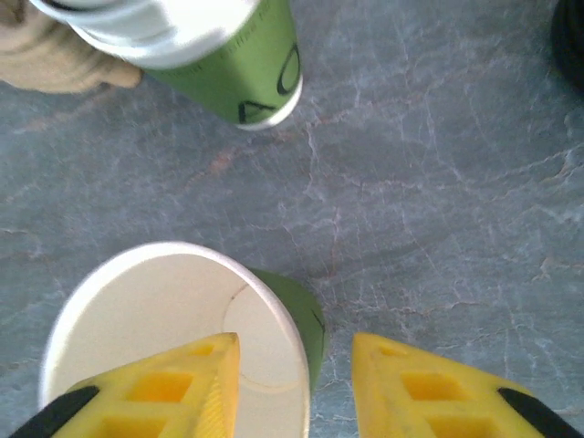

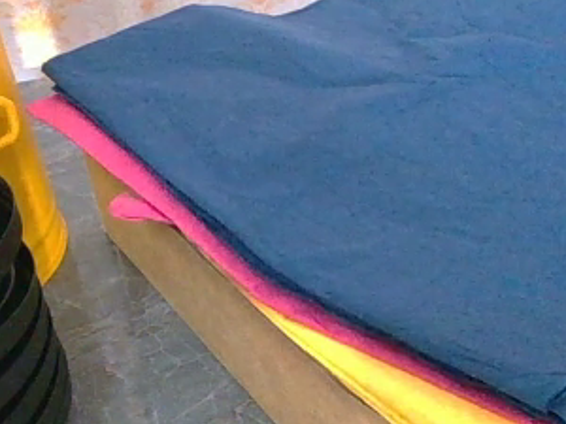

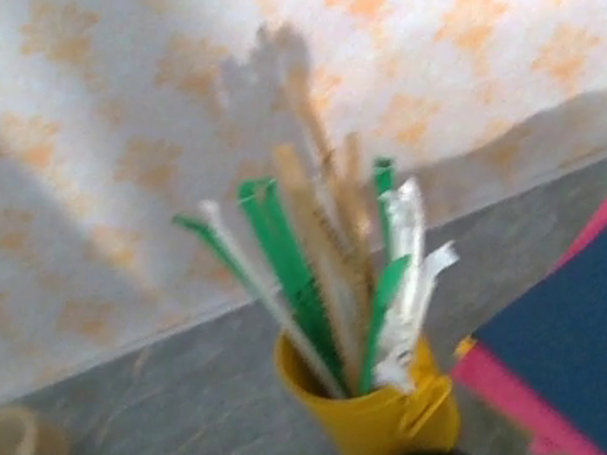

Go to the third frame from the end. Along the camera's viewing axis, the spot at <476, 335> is 18.2cm out.
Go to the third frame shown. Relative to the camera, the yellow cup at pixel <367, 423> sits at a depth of 39.0cm.
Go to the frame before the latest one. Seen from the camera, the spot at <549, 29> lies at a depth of 27.3cm.
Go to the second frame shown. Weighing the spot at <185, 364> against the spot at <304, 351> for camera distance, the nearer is the spot at <304, 351>.
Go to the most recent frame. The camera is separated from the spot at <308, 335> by 43.4cm.
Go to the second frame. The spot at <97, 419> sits 22.6cm from the camera.
